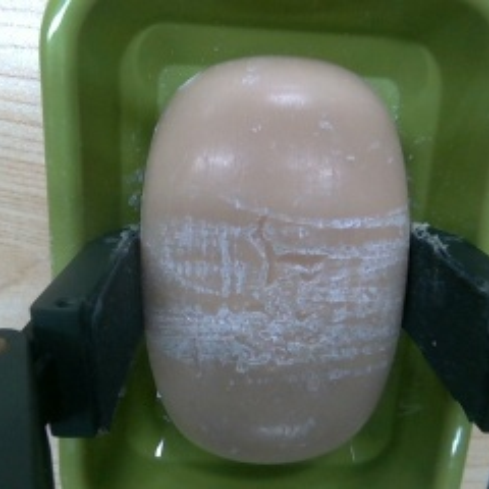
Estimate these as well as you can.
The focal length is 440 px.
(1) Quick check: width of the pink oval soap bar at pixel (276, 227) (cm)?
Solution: about 4.8cm
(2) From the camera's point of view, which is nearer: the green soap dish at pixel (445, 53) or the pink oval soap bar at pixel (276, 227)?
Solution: the pink oval soap bar
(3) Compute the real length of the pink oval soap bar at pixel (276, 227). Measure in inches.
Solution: about 2.9in
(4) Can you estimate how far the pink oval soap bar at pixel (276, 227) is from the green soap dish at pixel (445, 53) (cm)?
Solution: about 6.4cm
